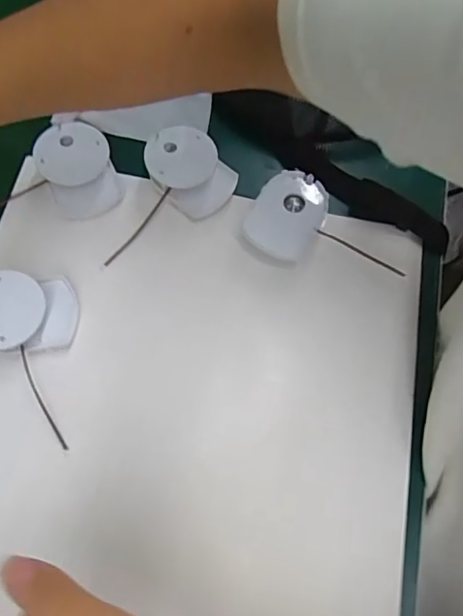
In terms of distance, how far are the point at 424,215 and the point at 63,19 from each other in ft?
1.086

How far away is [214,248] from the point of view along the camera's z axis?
0.451 metres

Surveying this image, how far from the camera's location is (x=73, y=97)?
34.4 centimetres

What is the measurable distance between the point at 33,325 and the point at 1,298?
3.5 centimetres

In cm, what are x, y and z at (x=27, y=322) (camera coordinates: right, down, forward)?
(-15.5, 1.1, 39.2)

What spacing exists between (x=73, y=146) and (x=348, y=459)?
356 mm

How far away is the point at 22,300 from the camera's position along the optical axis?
399 millimetres

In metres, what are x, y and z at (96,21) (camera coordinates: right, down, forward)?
(-0.080, -0.172, 0.305)

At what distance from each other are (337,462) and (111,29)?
350 mm

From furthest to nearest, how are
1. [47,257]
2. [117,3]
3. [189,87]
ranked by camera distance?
1. [47,257]
2. [189,87]
3. [117,3]

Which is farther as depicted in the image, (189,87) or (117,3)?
(189,87)

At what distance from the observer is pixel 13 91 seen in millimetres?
339

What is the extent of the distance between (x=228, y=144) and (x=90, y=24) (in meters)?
0.205

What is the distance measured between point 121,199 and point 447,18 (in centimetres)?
30.5

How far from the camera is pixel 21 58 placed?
0.326 metres

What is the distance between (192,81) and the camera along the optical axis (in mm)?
335

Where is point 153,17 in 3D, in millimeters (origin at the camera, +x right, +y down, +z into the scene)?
(-45, -168, 294)

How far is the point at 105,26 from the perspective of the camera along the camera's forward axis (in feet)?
1.003

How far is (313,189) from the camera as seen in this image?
1.456ft

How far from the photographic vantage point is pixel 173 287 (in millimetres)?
447

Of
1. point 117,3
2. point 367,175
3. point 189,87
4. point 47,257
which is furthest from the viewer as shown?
point 367,175

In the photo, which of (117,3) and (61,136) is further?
(61,136)

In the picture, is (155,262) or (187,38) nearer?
(187,38)
